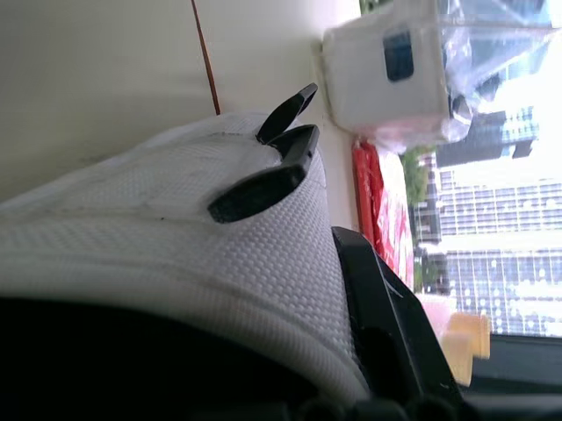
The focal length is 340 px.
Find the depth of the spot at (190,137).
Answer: 9.9 centimetres
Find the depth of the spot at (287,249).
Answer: 5.9 centimetres
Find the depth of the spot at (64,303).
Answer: 6.0 centimetres
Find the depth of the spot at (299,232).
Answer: 6.2 centimetres
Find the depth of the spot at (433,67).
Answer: 30.4 centimetres
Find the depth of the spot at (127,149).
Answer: 10.7 centimetres
